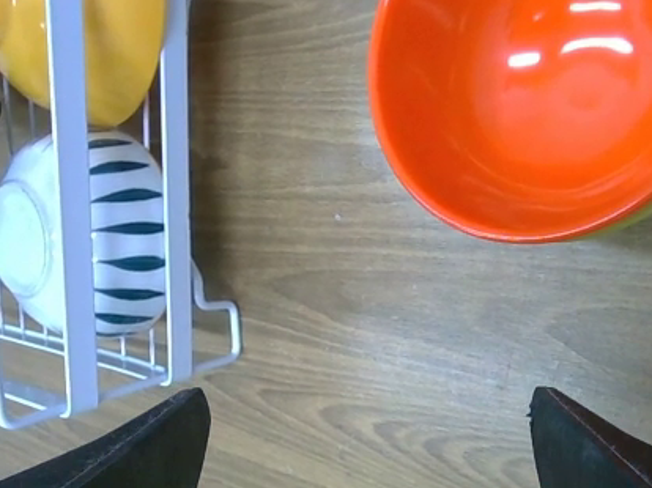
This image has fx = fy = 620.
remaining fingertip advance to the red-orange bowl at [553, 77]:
10.5 centimeters
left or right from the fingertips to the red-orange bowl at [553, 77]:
right
